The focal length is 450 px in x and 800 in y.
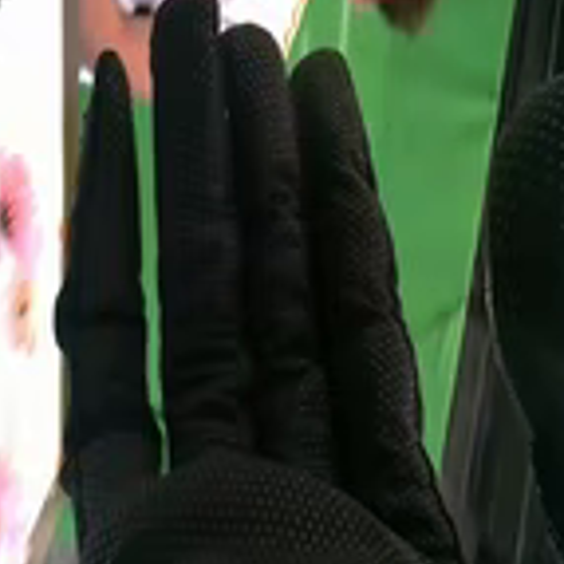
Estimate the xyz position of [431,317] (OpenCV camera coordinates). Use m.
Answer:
(0.570, 0.078, 1.770)

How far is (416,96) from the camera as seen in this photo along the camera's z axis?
5.615ft

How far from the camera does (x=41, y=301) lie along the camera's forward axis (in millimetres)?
375

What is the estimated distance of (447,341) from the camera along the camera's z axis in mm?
1785

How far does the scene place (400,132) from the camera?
171.0cm

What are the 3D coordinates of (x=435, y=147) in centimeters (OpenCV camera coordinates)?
(56.9, -28.1, 173.3)

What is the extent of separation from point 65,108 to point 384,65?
4.716ft

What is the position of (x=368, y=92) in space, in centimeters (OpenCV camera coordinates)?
(31.3, -39.0, 168.5)

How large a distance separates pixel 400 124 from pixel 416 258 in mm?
290

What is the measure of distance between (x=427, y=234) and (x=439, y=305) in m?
0.163

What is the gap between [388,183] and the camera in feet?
5.627

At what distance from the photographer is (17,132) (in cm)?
32.0

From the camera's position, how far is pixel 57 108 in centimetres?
40.1

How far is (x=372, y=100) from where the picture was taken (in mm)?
1689

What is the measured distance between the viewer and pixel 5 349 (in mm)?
310
